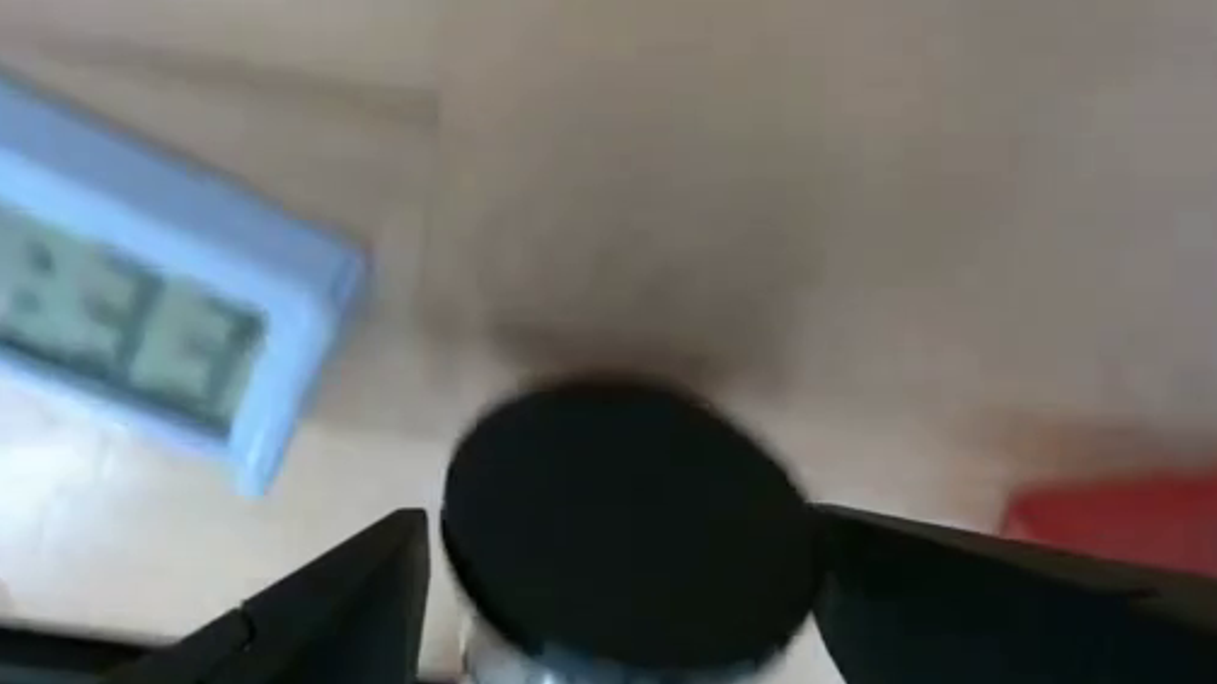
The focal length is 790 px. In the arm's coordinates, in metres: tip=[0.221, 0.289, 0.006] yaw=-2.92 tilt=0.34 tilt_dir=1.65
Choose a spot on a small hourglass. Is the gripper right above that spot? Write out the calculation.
Small hourglass: pixel (625, 547)
Where the gripper would land: (624, 460)
Error right in the picture ≈ -0.001 m
Error up in the picture ≈ 0.014 m (measured parallel to the ground, though from here the point appears below the landing spot)
Picture right, in the arm's axes = (cos(yaw), sin(yaw)) = (cos(-2.92), sin(-2.92)) = (-0.976, -0.220)
Picture up, in the arm's axes = (-sin(yaw), cos(yaw)) = (0.220, -0.976)
Move = error right × picture right + error up × picture up = -0.001 × (-0.976, -0.220) + 0.014 × (0.220, -0.976) = (0.004, -0.013) m
Goal = tip + move = (0.221, 0.289) + (0.004, -0.013) = (0.225, 0.276) m
Length of the move = √(0.004² + (-0.013)²) = 0.014 m
Lined up (within 0.02 m)? 0.014 < 0.02, so yes
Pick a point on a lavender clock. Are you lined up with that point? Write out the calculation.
Lavender clock: pixel (47, 267)
Where the gripper would land: (624, 460)
Error right in the picture ≈ -0.068 m
Error up in the picture ≈ 0.039 m
Picture right, in the arm's axes = (cos(yaw), sin(yaw)) = (cos(-2.92), sin(-2.92)) = (-0.976, -0.220)
Picture up, in the arm's axes = (-sin(yaw), cos(yaw)) = (0.220, -0.976)
Move = error right × picture right + error up × picture up = -0.068 × (-0.976, -0.220) + 0.039 × (0.220, -0.976) = (0.075, -0.023) m
Goal = tip + move = (0.221, 0.289) + (0.075, -0.023) = (0.296, 0.266) m
Length of the move = √(0.075² + (-0.023)²) = 0.078 m
Lined up (within 0.02 m)? 0.078 ≥ 0.02, so no
